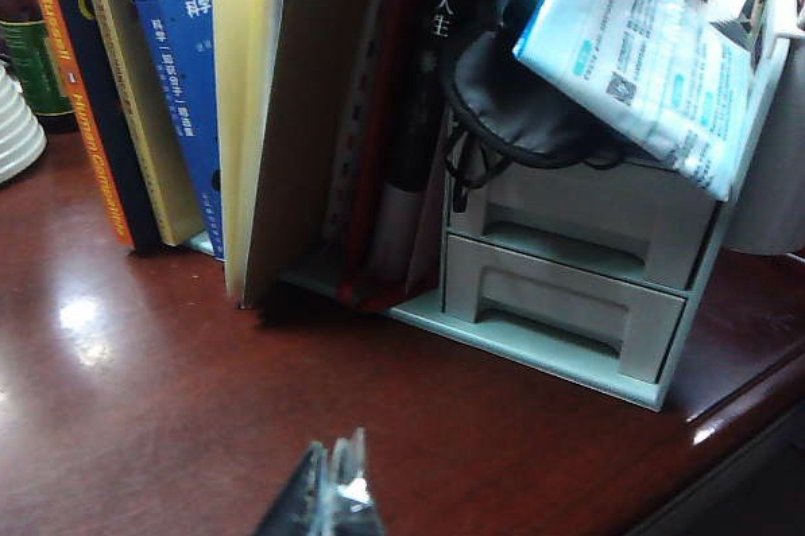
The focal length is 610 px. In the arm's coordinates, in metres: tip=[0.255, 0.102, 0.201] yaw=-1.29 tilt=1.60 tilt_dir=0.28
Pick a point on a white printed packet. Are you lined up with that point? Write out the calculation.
White printed packet: pixel (642, 54)
Spot straight below the gripper: below the picture
Offset right in the picture: about 0.106 m
Offset up in the picture: about 0.177 m
Picture right, in the arm's axes = (cos(yaw), sin(yaw)) = (cos(-1.29), sin(-1.29)) = (0.277, -0.961)
Picture up, in the arm's axes = (-sin(yaw), cos(yaw)) = (0.961, 0.277)
Move = offset right * picture right + offset up * picture up = 0.106 * (0.277, -0.961) + 0.177 * (0.961, 0.277) = (0.199, -0.053) m
New position = tip + move = (0.255, 0.102) + (0.199, -0.053) = (0.454, 0.049) m
Distance to move = sqrt(0.199^2 + (-0.053)^2) = 0.206 m
Lined up (within 0.02 m)? 0.206 >= 0.02, so no
